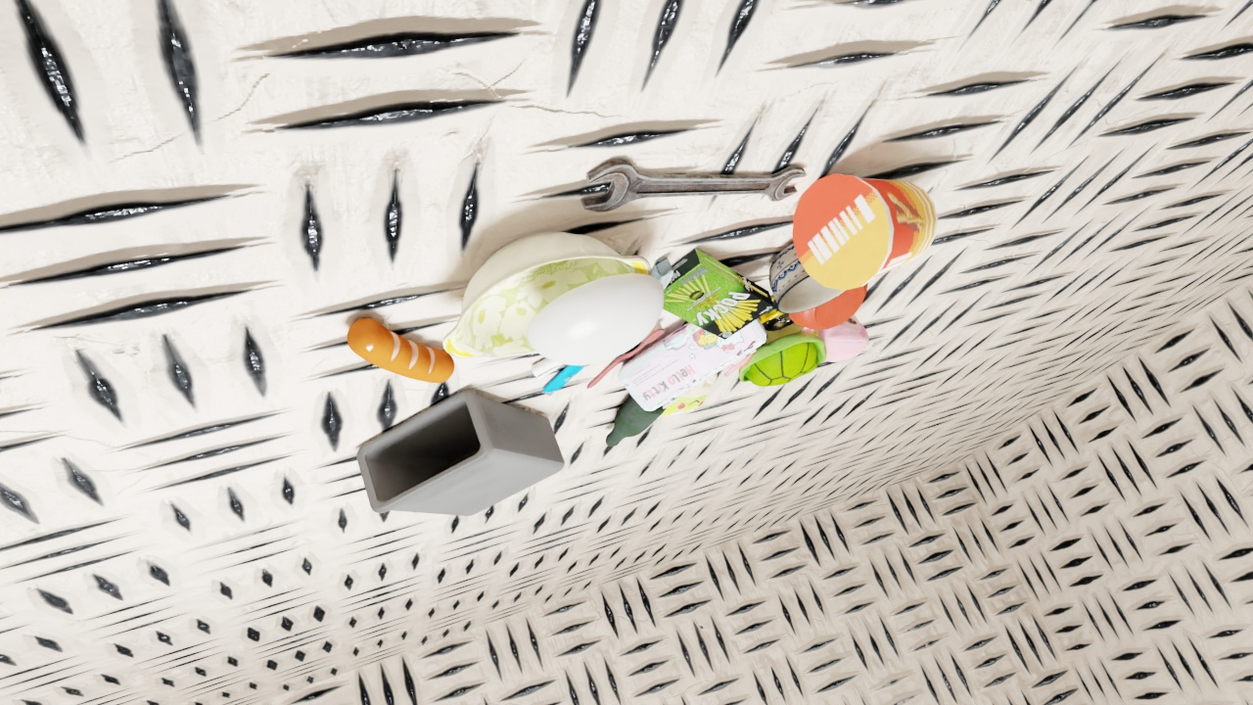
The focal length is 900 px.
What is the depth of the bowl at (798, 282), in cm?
111.6
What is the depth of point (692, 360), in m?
1.173
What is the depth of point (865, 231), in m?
0.945
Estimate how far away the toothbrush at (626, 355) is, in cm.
122.1
